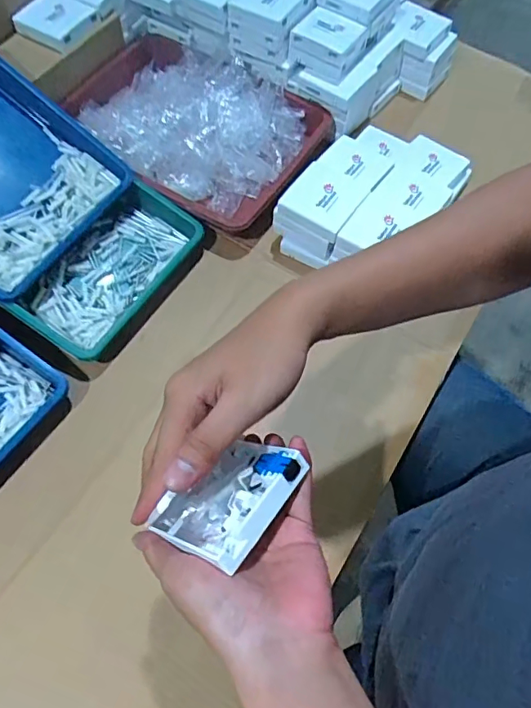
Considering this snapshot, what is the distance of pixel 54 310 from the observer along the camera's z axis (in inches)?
24.10

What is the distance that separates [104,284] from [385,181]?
0.38 m

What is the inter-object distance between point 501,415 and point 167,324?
0.42 meters

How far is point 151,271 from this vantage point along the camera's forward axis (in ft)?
2.16

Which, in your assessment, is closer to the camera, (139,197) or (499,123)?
(139,197)

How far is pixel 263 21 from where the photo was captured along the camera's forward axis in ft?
2.25

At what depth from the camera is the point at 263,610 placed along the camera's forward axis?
28.3 centimetres

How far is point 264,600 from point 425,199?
545mm

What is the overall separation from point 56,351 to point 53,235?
14.2 centimetres

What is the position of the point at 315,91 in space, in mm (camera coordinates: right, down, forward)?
(71, -372, 731)

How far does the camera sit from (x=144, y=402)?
0.62 m

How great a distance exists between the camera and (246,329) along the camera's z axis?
13.05 inches

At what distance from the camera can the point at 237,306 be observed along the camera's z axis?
0.67 meters

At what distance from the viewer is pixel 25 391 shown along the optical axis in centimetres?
57.2

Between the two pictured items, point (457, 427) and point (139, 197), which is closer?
point (457, 427)

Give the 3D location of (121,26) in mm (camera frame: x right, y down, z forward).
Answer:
(-216, -489, 770)

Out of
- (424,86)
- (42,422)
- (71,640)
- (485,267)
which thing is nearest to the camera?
(485,267)

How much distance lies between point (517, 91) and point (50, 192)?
0.75 metres

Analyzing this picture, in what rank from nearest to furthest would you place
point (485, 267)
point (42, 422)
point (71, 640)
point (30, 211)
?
point (485, 267), point (71, 640), point (42, 422), point (30, 211)

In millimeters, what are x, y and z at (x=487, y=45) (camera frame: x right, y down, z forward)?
(1027, -1428, 2384)

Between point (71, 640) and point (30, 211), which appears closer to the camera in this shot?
point (71, 640)

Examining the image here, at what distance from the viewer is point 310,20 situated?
2.288 ft

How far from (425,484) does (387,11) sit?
65.8 cm
